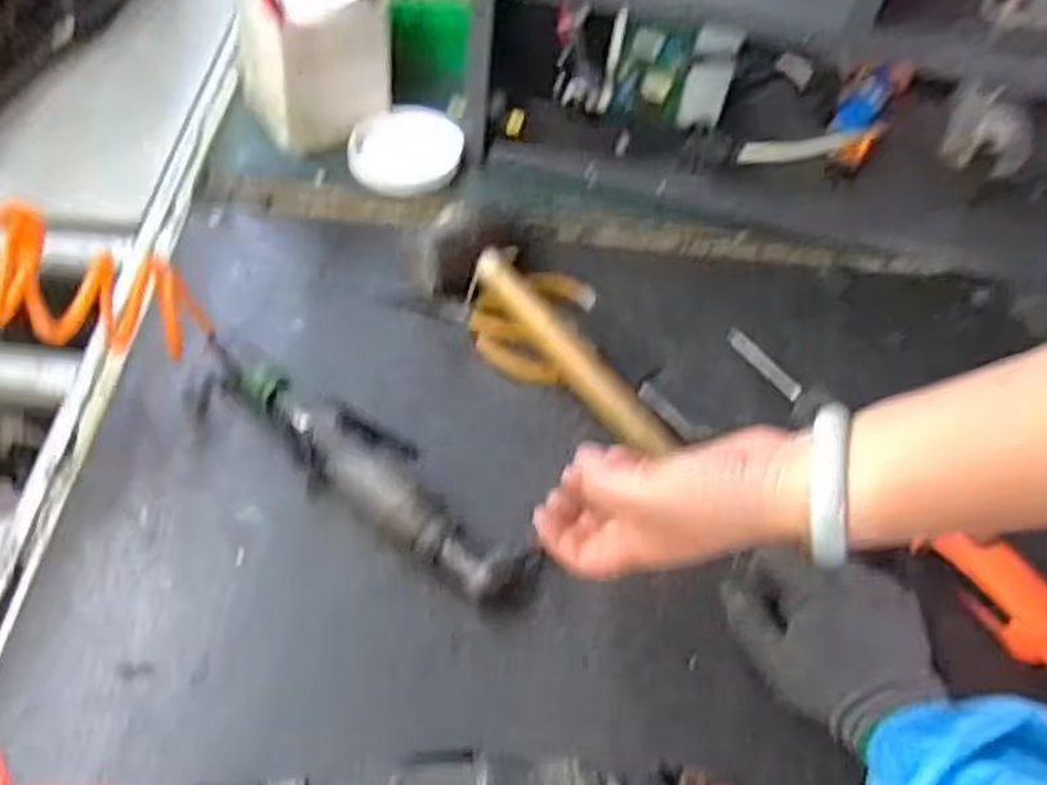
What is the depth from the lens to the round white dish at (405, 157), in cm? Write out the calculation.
Edge pixels: (346, 151), (464, 151)
Actual span across the line of sight: about 10.6 cm
Span in the image = 464 - 346 = 118 px
Focal length: about 880 px
Distance = focal length * actual span / span in the image = 880 * 10.6 / 118 = 79.1 cm
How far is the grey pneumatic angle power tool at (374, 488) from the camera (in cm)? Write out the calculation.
Edge pixels: (206, 340), (528, 595)
Actual span across the line of sight: about 28.5 cm
Span in the image = sqrt((528 - 206)^2 + (595 - 340)^2) = 411 px
Distance = focal length * actual span / span in the image = 880 * 28.5 / 411 = 61.0 cm
